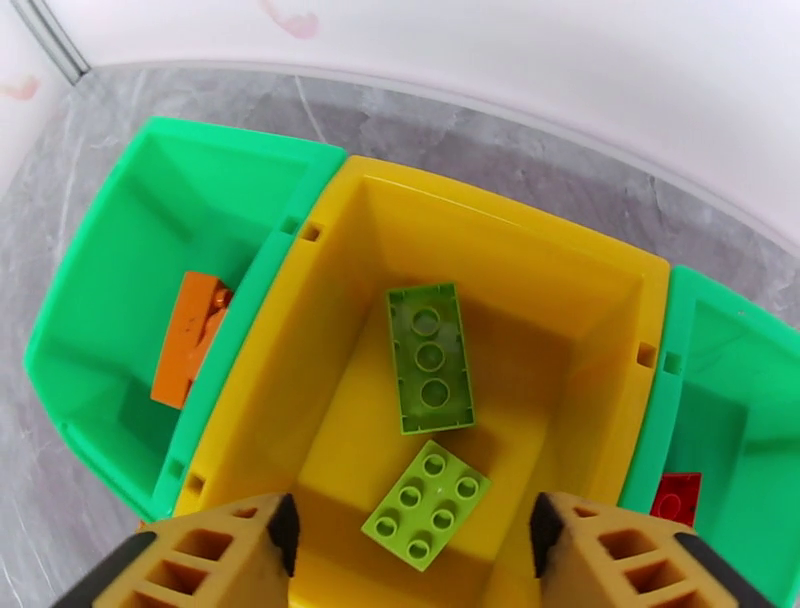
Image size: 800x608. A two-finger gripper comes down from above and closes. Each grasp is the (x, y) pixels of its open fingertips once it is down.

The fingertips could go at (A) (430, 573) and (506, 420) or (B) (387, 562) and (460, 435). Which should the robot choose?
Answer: B

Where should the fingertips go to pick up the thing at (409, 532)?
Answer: [[392, 561], [462, 440]]

